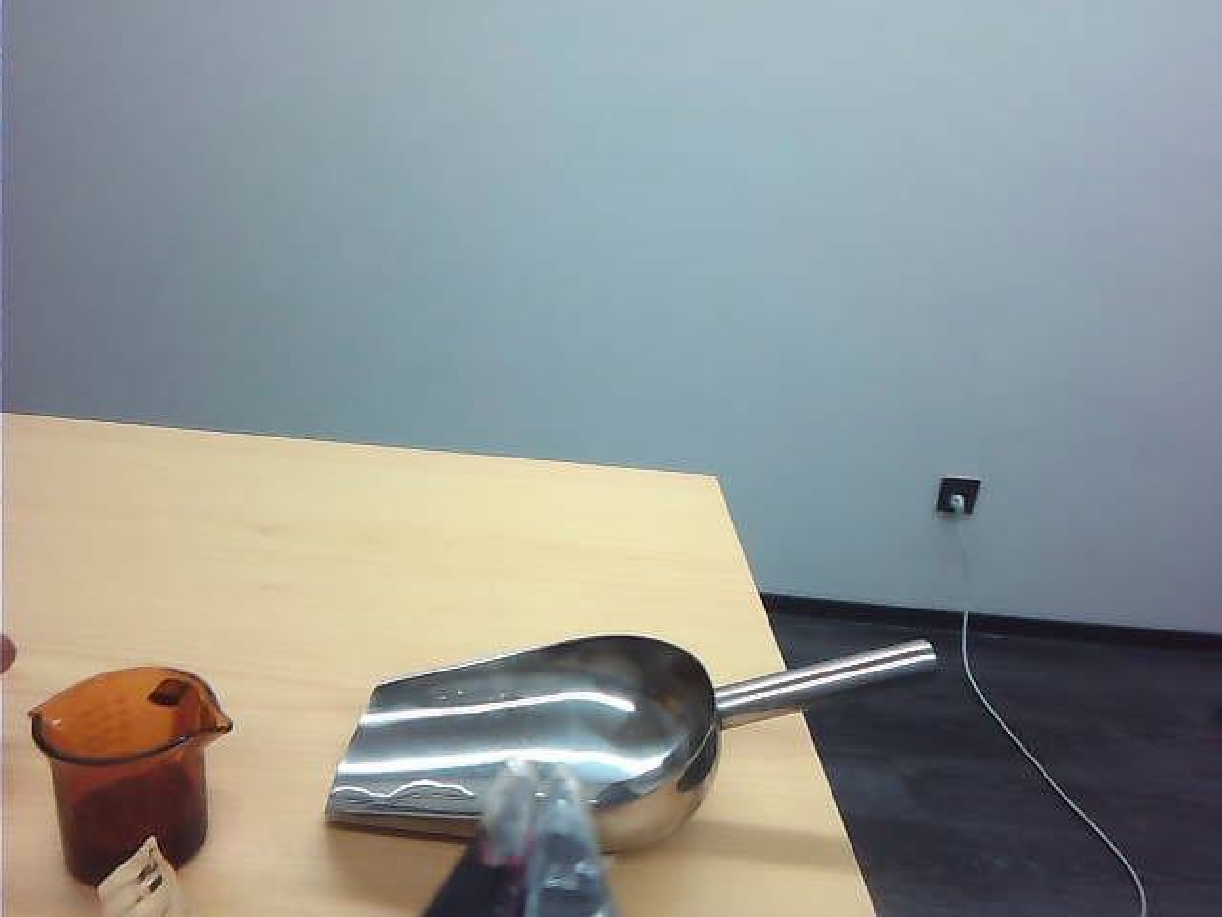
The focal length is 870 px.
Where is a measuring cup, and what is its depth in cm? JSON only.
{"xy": [125, 736], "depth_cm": 34.4}
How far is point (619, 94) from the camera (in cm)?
161.9
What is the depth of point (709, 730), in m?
0.364
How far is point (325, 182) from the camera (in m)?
1.657
